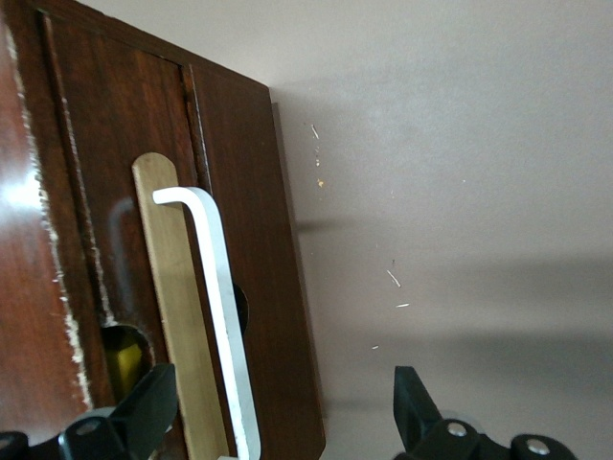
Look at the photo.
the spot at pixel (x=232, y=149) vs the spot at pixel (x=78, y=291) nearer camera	the spot at pixel (x=78, y=291)
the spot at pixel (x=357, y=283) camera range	12.8 inches
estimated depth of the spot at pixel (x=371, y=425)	13.3 inches
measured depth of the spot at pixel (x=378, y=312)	12.6 inches
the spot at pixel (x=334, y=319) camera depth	13.3 inches
